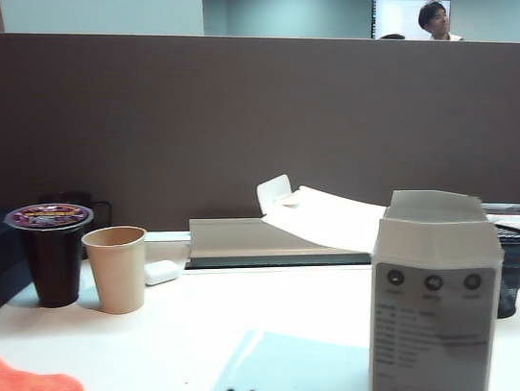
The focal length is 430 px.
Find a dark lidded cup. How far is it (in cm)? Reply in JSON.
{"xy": [52, 252], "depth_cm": 52.1}
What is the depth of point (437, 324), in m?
0.287
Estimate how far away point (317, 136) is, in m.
0.749
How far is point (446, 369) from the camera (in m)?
0.296
